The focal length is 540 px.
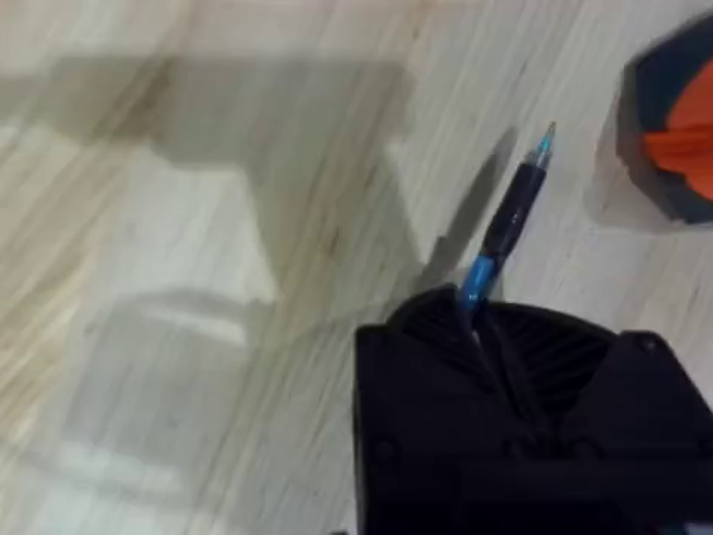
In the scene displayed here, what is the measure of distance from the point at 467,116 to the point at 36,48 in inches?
6.51

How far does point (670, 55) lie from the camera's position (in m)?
0.222

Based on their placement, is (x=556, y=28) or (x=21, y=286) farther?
(x=556, y=28)

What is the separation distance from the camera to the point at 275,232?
0.219m

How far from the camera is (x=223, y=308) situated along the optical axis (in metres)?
0.220

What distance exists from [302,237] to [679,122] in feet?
0.496

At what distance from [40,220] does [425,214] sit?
0.495ft

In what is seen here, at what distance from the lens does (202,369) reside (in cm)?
22.3

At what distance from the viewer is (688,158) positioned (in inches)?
8.13

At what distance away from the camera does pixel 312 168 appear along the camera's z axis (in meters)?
0.218

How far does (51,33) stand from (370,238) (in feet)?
0.460

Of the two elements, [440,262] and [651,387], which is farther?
[440,262]

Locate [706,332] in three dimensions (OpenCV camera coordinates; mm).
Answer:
(170, 31, 265)

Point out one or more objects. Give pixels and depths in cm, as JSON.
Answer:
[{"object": "dark pen", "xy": [507, 217], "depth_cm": 19.1}]

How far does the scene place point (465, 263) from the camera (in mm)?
236

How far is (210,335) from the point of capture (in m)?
0.221

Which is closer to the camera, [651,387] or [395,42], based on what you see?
[651,387]

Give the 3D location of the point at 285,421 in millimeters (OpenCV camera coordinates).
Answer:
(-30, 66, 232)
